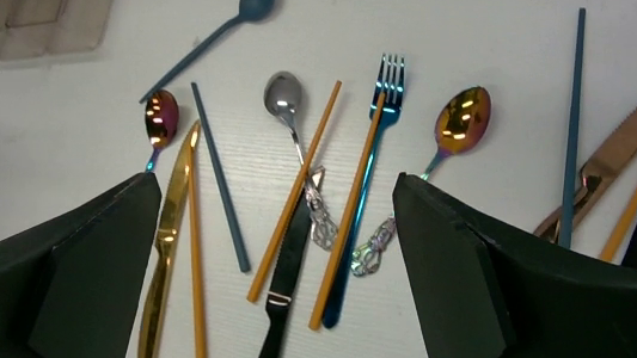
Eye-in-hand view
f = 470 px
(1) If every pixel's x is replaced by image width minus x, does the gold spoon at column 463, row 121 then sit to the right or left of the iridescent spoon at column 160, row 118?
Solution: left
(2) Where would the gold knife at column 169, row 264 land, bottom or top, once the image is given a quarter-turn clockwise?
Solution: top
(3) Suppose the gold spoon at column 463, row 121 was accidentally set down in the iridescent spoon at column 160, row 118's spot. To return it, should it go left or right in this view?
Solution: right
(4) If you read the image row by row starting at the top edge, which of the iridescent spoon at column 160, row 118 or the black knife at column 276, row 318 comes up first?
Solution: the iridescent spoon
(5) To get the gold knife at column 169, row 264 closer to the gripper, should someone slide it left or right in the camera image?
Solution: right
